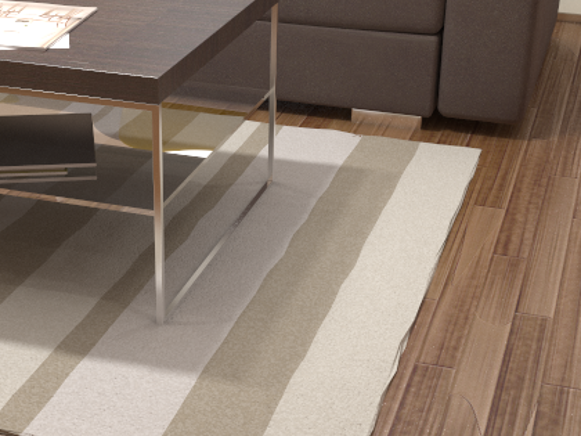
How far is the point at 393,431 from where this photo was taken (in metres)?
2.30

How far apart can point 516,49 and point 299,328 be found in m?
1.37

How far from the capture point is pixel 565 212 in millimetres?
3266

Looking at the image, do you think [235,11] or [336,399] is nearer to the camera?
[336,399]

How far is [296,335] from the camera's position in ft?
8.56

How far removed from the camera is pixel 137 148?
2.85 meters

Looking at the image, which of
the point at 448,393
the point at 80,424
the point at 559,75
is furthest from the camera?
the point at 559,75

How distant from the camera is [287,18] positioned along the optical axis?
3.75 meters

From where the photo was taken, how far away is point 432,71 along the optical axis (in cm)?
370

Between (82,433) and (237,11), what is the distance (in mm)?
1102

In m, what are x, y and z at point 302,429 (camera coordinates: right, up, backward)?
(0.02, -0.40, -2.28)

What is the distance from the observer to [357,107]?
3.81m

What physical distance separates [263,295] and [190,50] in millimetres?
576

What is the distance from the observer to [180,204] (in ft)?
10.6

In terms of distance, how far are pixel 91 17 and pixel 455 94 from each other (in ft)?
4.34

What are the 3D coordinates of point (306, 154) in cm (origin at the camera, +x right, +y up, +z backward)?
(5, 18, -359)

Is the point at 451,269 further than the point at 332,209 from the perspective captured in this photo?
No

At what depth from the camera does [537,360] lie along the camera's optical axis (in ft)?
8.40

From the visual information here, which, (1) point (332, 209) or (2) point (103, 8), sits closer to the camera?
(2) point (103, 8)

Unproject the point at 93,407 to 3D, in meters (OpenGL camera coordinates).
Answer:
(-0.38, -0.36, -2.32)

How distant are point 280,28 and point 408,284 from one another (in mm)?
1226

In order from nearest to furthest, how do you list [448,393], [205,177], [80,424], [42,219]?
[80,424] → [448,393] → [42,219] → [205,177]

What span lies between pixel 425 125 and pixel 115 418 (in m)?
1.85
